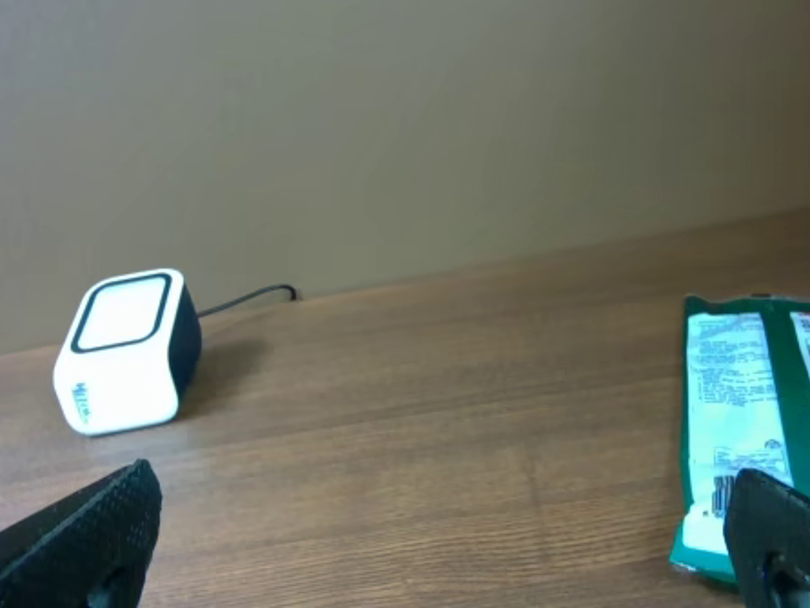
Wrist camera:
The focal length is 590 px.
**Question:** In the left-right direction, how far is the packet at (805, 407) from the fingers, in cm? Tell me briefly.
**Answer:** Around 21.1 centimetres to the right.

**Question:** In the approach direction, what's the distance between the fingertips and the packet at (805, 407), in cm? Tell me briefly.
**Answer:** About 21.1 centimetres along the axis.

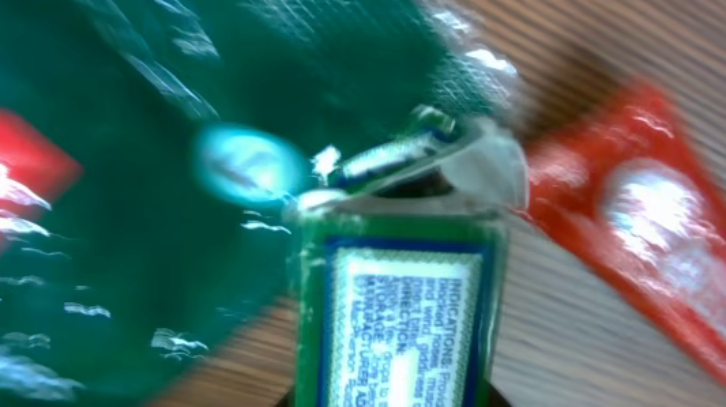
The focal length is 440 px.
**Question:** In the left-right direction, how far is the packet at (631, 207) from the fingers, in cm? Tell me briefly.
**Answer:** Around 5.1 centimetres to the right.

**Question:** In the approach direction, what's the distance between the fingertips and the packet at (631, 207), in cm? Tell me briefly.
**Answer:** About 1.8 centimetres along the axis.

